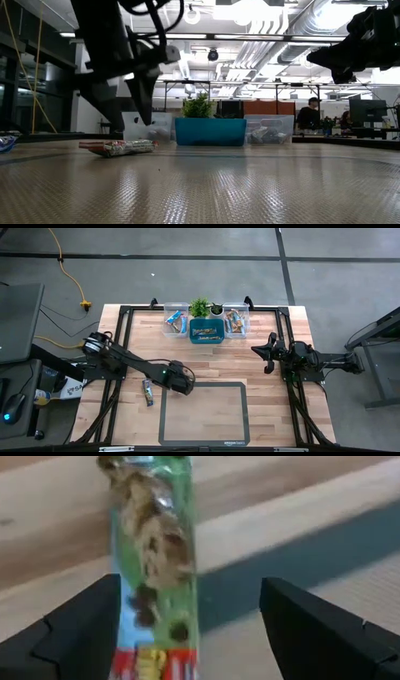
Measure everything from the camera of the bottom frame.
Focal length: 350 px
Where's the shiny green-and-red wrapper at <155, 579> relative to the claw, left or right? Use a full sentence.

The shiny green-and-red wrapper at <155, 579> is positioned to the gripper's left.

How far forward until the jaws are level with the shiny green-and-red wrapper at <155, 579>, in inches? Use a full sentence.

Measured along the approach axis, the fingertips are short of the shiny green-and-red wrapper at <155, 579> by 1.3 inches.

